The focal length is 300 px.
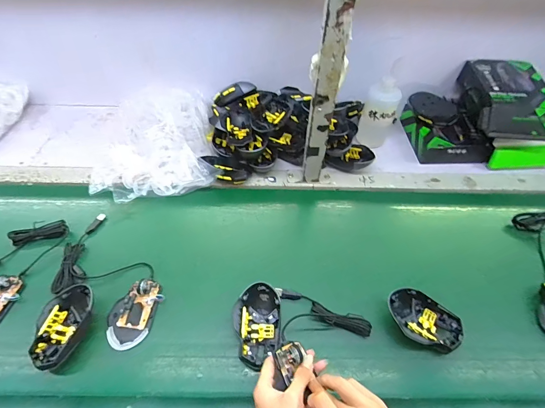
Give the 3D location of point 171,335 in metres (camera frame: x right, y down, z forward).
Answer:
(-0.163, 0.212, 0.488)

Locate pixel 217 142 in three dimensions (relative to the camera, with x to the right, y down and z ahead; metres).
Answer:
(-0.131, -0.146, 0.721)

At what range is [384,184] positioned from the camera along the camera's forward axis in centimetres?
68.6

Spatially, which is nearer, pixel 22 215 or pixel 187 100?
pixel 22 215

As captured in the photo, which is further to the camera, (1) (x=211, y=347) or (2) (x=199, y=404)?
(1) (x=211, y=347)

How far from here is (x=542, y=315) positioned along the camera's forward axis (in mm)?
505

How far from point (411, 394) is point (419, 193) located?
0.41 meters

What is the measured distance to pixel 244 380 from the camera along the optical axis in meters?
0.45

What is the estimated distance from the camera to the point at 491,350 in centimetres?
48.8

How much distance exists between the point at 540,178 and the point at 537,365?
458mm

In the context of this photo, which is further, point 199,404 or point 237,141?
point 237,141

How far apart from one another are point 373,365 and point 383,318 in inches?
3.32

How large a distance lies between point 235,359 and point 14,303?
38.4 centimetres

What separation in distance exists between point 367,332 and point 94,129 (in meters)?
0.78

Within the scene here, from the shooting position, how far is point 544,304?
510 mm

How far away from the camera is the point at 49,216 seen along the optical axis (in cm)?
59.9

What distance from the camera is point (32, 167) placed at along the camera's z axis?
696mm

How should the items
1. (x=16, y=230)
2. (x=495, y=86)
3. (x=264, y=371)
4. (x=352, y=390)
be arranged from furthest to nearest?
1. (x=495, y=86)
2. (x=16, y=230)
3. (x=264, y=371)
4. (x=352, y=390)

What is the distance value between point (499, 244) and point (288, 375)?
48.5cm

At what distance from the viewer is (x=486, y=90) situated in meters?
0.66

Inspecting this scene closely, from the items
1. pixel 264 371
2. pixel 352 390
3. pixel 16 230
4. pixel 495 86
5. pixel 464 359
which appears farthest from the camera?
pixel 495 86

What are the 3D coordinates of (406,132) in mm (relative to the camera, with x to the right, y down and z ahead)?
(350, -187, 792)

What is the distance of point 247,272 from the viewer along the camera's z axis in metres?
0.58
